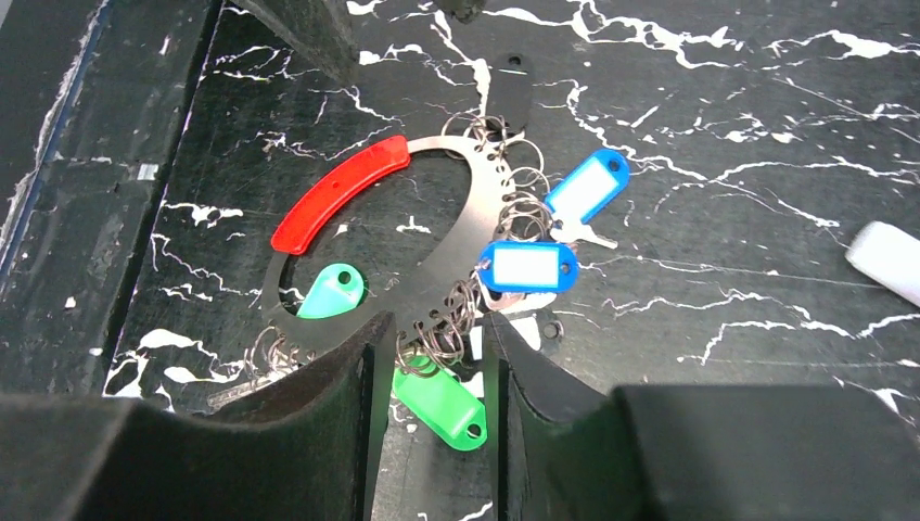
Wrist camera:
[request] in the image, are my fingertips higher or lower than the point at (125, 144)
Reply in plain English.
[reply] The fingertips are lower in the image.
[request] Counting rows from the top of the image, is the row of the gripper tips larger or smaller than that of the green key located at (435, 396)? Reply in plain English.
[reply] The row number is smaller for the gripper tips.
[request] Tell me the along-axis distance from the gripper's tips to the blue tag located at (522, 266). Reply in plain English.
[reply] Roughly 1.8 inches ahead of the tips.
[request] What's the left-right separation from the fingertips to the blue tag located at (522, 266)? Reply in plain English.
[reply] 1.4 inches right or so.
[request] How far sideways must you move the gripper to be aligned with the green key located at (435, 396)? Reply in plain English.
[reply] It comes to 0.1 inches left.
